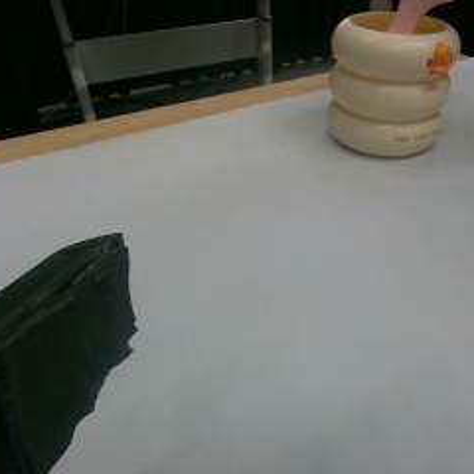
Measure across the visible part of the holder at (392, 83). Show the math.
Actual span ≈ 9.5 cm
Edge pixels: (330, 76), (448, 83)
Apparent span = √((448 − 330)² + (83 − 76)²) = 118 px
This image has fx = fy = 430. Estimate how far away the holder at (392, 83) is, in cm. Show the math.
Depth = focal length × actual span / apparent span = 430 × 9.5 / 118 = 34.6 cm
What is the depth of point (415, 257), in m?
0.27
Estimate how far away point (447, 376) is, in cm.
20.4
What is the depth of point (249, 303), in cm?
23.8
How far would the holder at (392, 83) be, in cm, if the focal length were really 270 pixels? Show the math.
Depth = focal length × actual span / apparent span = 270 × 9.5 / 118 = 21.7 cm
